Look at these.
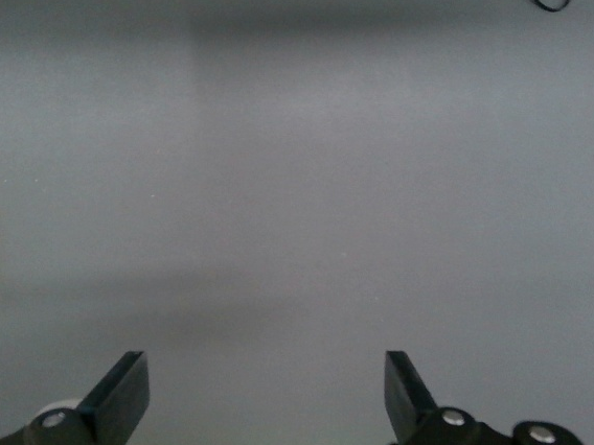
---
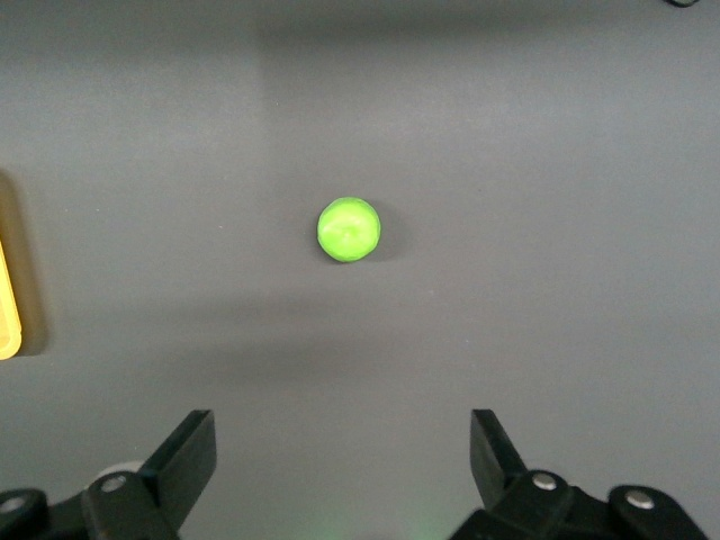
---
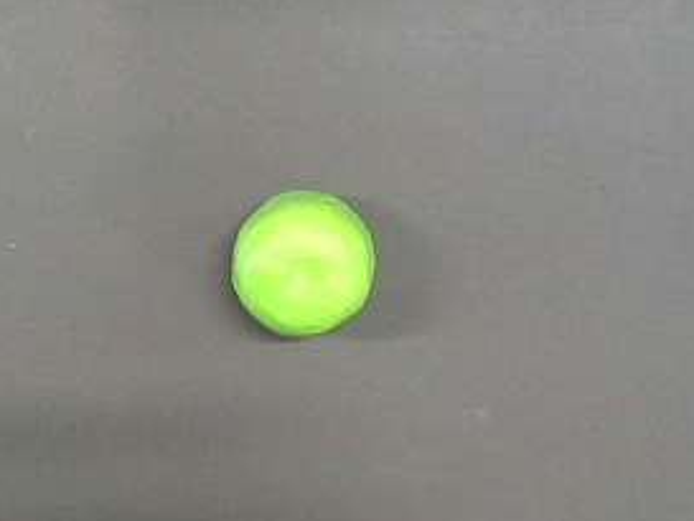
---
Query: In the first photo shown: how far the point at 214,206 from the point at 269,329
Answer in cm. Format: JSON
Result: {"value_cm": 21.1}
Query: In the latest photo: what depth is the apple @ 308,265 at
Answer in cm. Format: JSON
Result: {"value_cm": 51.1}
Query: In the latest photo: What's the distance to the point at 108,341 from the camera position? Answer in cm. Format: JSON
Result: {"value_cm": 58.5}
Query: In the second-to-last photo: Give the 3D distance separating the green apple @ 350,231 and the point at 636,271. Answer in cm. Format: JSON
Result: {"value_cm": 39.1}
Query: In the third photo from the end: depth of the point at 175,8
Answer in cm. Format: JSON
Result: {"value_cm": 54.0}
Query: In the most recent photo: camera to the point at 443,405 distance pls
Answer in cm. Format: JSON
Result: {"value_cm": 58.9}
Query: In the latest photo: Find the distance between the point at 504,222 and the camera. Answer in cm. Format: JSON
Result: {"value_cm": 57.5}
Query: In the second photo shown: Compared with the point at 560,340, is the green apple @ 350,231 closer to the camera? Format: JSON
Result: {"value": true}
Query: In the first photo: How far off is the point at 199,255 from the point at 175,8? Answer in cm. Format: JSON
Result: {"value_cm": 34.6}
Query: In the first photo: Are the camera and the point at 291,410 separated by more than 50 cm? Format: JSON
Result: {"value": true}
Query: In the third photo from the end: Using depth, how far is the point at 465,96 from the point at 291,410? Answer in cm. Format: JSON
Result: {"value_cm": 55.6}
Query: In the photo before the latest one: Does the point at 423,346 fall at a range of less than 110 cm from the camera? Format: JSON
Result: {"value": true}
